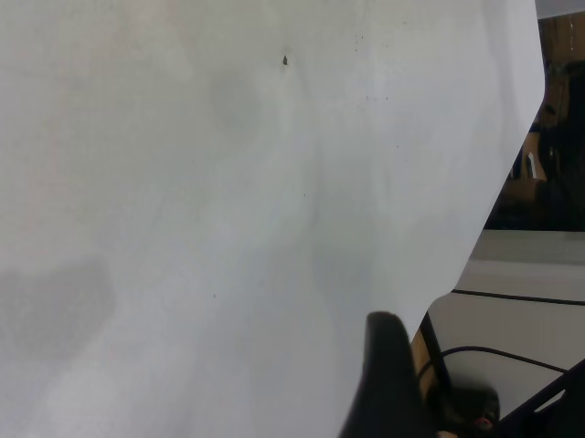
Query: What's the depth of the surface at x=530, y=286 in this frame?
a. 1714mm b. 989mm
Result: a
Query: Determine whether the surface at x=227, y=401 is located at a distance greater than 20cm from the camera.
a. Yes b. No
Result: a
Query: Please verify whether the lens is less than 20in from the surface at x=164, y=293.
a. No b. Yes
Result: b
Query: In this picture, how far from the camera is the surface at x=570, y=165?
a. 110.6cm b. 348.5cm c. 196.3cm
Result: c
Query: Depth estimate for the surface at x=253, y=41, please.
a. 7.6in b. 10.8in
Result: b
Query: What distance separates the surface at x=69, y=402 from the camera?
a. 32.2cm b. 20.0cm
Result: b
